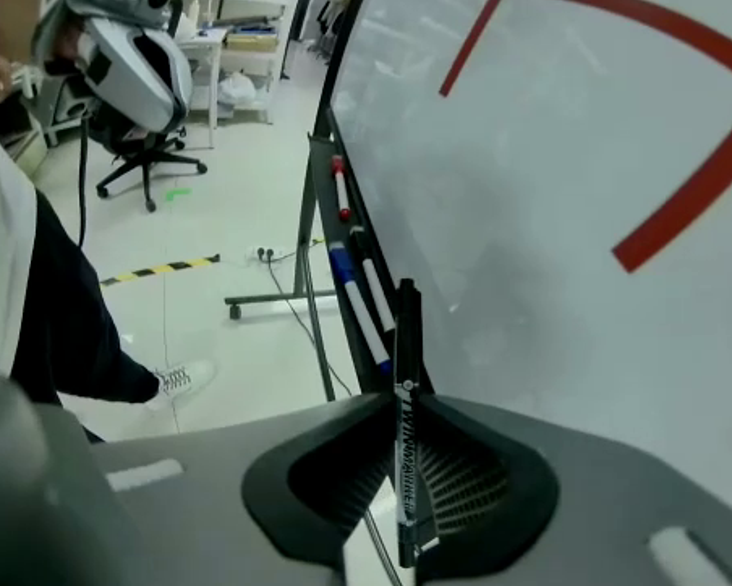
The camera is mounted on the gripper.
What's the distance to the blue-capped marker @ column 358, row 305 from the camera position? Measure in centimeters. 19.1
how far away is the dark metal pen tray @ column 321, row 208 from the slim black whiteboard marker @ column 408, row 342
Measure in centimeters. 19.2
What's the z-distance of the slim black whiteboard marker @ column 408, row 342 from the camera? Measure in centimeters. 11.6
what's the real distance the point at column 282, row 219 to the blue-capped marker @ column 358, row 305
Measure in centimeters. 126.1
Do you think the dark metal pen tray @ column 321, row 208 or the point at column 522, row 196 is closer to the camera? point at column 522, row 196
